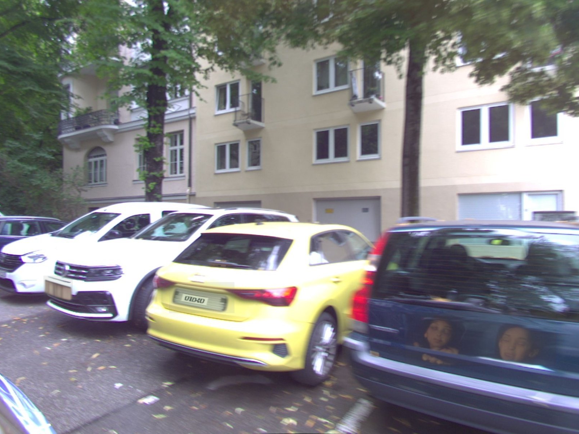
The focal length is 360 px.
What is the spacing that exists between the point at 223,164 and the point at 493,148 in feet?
42.7

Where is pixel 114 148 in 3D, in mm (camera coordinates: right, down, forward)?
(-10621, -4062, 22276)

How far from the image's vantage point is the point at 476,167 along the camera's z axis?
11.5 meters

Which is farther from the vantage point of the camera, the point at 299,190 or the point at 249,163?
the point at 249,163

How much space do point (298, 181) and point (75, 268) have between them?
11223 mm

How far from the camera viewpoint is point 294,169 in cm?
1520

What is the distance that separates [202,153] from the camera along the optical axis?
59.4 feet

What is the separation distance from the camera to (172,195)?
1928cm

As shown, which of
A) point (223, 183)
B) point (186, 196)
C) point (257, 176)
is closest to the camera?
point (257, 176)

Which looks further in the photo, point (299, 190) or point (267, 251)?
point (299, 190)

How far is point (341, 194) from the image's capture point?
46.1 ft

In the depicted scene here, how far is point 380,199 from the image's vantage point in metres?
13.3

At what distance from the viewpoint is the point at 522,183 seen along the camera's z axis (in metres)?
10.8

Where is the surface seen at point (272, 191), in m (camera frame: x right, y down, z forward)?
(-0.75, -1.06, 15.79)

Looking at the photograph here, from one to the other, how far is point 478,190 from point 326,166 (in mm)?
5595

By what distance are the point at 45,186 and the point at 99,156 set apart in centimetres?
1094

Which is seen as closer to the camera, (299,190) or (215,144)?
(299,190)

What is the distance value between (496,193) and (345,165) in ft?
17.4

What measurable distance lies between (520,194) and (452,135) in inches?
109

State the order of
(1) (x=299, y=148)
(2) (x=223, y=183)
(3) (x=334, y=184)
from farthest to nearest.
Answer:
(2) (x=223, y=183) > (1) (x=299, y=148) > (3) (x=334, y=184)

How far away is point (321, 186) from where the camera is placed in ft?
47.6

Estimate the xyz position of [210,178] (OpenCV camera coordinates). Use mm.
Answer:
(-3842, -1826, 17802)

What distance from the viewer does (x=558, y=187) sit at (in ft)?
33.9
